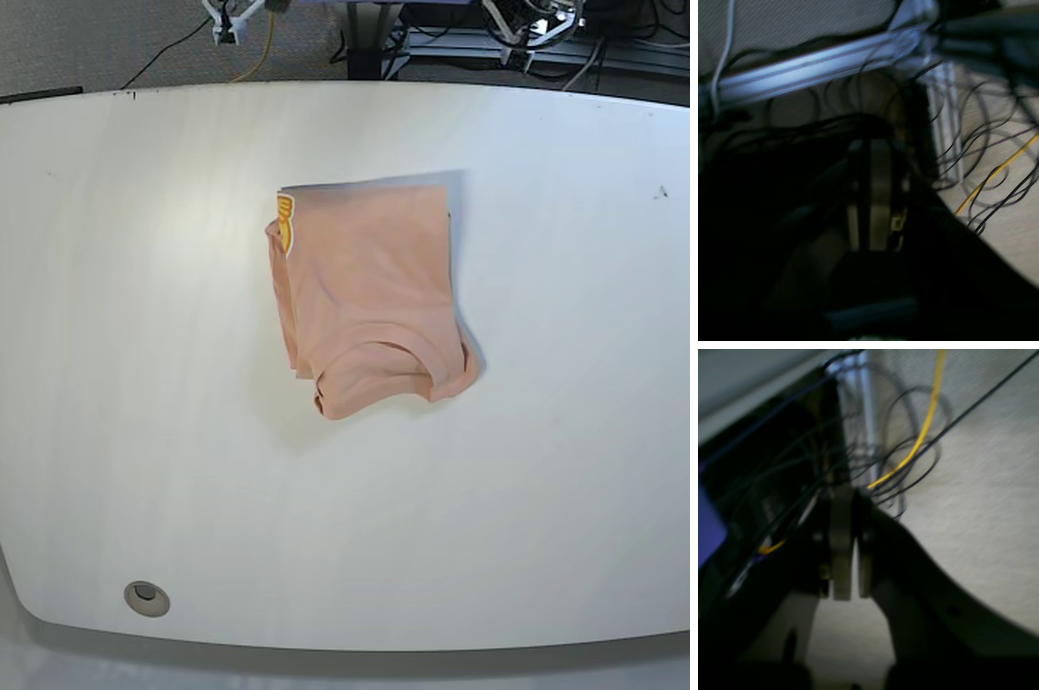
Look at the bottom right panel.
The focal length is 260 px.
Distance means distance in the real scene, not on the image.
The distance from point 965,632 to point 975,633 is 0.2 cm.
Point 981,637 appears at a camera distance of 5.2 cm.
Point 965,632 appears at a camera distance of 5.3 cm.
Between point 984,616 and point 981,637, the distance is 0.7 cm.
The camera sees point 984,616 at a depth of 5.8 cm.
